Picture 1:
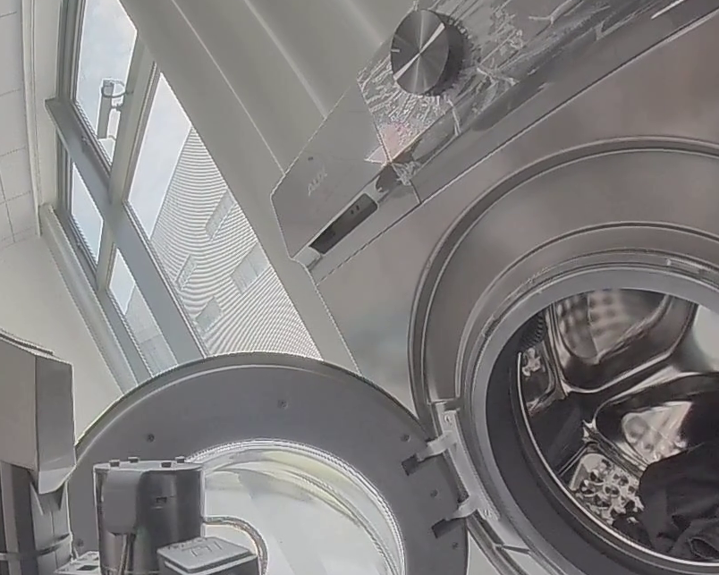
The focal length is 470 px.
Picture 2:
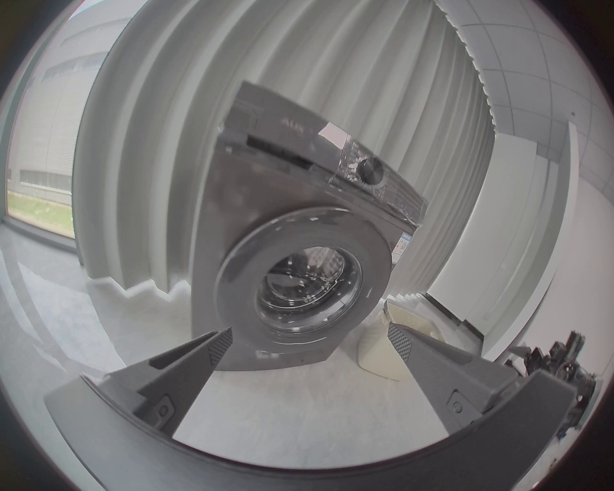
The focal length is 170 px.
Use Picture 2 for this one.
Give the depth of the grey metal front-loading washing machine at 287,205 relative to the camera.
Approximately 0.308m.
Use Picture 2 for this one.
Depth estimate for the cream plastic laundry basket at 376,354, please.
Looks like 0.699m.
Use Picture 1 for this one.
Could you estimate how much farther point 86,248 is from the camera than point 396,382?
Point 86,248 is farther by 3.136m.
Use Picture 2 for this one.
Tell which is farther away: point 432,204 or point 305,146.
The farther one is point 432,204.
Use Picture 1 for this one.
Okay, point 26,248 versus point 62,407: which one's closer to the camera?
point 62,407
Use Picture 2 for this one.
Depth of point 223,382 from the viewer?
Approximately 0.464m.
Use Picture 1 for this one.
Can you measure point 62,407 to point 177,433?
The distance is about 0.192m.
